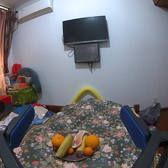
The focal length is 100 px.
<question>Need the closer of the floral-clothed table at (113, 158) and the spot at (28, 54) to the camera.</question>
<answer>The floral-clothed table at (113, 158).</answer>
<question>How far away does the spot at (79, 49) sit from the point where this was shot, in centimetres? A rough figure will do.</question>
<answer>Roughly 152 centimetres.</answer>
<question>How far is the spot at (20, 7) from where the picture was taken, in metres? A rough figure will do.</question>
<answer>Roughly 1.53 metres.</answer>
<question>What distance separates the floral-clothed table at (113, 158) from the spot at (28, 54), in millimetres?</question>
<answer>Roughly 2107 millimetres.</answer>
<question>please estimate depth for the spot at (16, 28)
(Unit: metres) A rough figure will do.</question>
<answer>Roughly 1.71 metres.</answer>
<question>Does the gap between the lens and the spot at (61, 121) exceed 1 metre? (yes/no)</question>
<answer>No.</answer>
